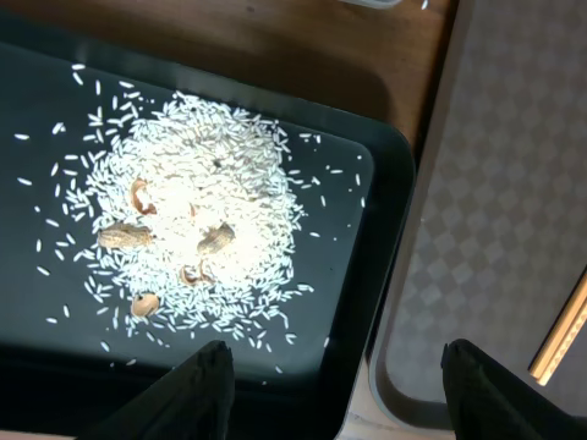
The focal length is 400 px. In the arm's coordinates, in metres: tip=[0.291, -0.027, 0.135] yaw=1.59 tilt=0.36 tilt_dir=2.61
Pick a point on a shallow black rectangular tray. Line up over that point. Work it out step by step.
Shallow black rectangular tray: at (21, 384)
Going straight down, the gripper lands at: (288, 242)
Offset right in the picture ≈ -0.143 m
Offset up in the picture ≈ -0.072 m
Picture right, in the arm's axes = (cos(yaw), sin(yaw)) = (cos(1.59), sin(1.59)) = (-0.019, 1.000)
Picture up, in the arm's axes = (-sin(yaw), cos(yaw)) = (-1.000, -0.019)
Move = offset right · picture right + offset up · picture up = -0.143 · (-0.019, 1.000) + (-0.072) · (-1.000, -0.019) = (0.075, -0.142) m
Target = tip + move = (0.291, -0.027) + (0.075, -0.142) = (0.366, -0.169) m
Distance to move = √(0.075² + (-0.142)²) = 0.161 m
Lined up already (within 0.02 m)? 0.161 ≥ 0.02, so no
